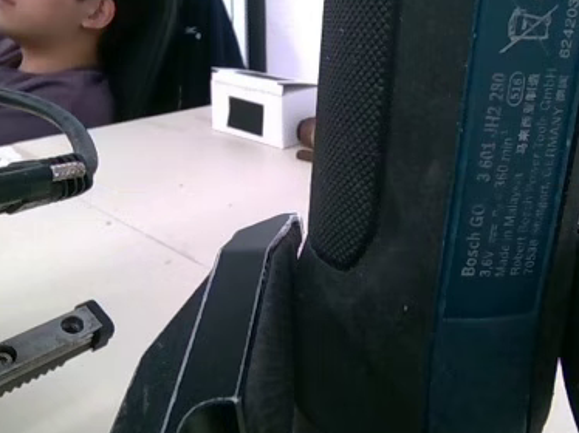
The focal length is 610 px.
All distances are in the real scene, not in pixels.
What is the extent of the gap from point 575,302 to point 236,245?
0.05 m

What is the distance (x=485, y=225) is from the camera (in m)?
0.07

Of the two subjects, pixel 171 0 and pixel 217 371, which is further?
pixel 171 0

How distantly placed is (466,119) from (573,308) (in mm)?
34

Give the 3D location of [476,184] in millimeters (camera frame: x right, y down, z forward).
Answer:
(21, -3, 65)

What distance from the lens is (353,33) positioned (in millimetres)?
68

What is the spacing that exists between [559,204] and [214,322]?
4.2 centimetres

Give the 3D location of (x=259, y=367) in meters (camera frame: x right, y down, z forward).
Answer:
(-0.003, 0.016, 0.067)

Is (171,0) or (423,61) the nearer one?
(423,61)

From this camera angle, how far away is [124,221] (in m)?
0.52

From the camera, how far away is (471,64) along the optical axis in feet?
0.20

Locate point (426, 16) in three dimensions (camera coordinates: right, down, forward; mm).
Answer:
(14, -21, 62)

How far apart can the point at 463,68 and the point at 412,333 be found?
3.1 centimetres

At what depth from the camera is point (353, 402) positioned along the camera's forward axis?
0.258 ft

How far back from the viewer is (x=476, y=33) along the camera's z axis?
6.1 cm

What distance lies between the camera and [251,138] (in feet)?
2.46

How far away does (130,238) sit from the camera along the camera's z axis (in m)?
0.49

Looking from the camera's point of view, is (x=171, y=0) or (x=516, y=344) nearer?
(x=516, y=344)

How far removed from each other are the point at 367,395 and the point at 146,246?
416 mm

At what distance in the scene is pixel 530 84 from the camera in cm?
6.3
